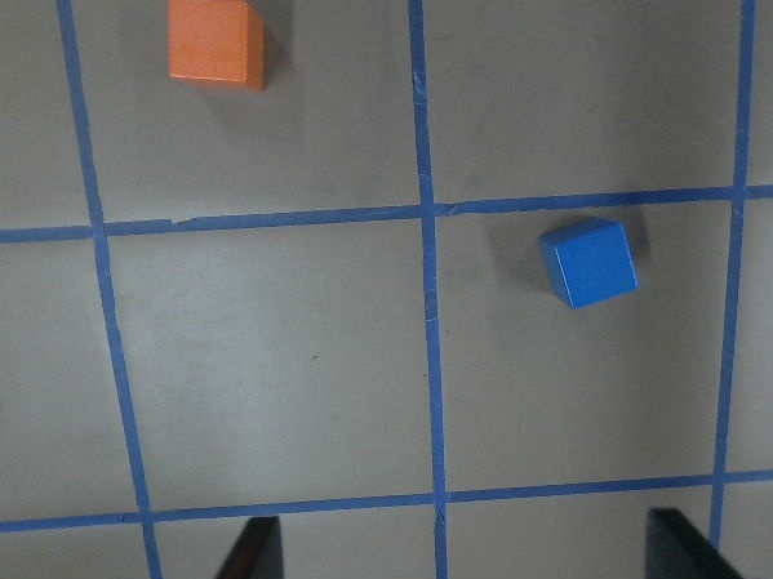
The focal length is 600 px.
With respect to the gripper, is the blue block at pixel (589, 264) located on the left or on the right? right
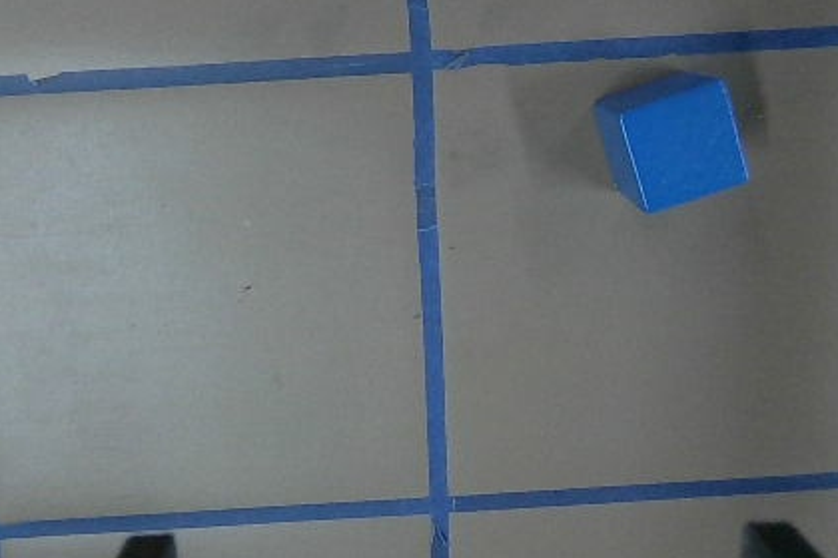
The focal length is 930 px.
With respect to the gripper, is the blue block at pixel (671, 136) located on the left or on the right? right
